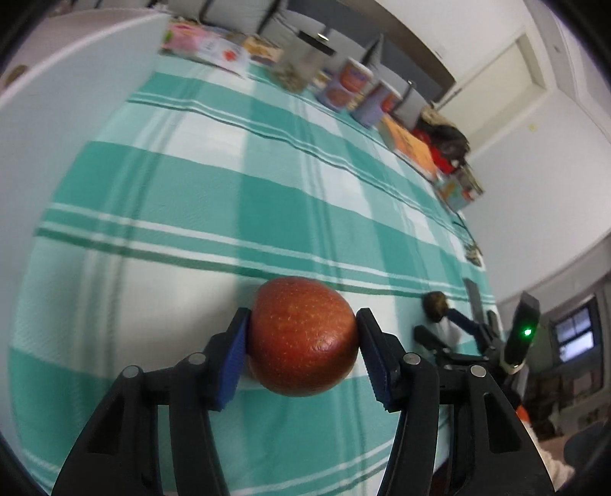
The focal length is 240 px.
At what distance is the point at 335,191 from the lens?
0.885 ft

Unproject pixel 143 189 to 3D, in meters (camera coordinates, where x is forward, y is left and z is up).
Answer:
(0.143, 0.119, 0.047)

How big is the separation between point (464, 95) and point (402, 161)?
1936 millimetres

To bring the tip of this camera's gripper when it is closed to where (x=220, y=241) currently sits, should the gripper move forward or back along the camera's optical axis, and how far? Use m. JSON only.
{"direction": "forward", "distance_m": 0.031}

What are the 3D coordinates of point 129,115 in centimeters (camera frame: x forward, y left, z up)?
(15.8, 17.4, 13.8)

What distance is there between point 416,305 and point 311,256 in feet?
0.512

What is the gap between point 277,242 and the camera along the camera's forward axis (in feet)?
0.620

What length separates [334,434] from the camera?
0.438 feet

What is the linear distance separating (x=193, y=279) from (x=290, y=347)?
0.082 m

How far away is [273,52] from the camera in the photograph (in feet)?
2.353

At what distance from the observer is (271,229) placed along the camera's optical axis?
0.191 meters

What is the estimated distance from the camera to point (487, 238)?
1621 millimetres

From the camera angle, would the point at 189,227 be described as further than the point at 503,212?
No

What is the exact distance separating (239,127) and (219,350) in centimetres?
23.8

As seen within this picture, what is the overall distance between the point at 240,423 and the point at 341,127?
0.456 meters

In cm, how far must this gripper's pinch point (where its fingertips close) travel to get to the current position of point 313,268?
7.0

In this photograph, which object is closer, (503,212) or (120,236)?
(120,236)

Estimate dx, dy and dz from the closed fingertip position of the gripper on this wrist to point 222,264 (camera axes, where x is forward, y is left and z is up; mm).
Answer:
(24, 54, 27)

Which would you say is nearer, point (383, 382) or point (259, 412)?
point (383, 382)

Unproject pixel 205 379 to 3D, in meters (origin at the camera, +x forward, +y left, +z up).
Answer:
(0.066, 0.032, -0.042)

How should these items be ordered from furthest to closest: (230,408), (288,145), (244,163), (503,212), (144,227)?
(503,212), (288,145), (244,163), (144,227), (230,408)

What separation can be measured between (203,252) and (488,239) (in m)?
2.249

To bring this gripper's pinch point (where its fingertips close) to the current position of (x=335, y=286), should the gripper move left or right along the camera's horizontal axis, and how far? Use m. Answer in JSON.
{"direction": "right", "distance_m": 0.029}

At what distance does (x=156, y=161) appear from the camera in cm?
15.8

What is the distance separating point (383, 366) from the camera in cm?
7.3

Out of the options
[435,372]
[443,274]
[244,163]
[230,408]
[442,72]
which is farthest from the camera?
[442,72]

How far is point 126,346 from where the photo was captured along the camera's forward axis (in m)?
0.097
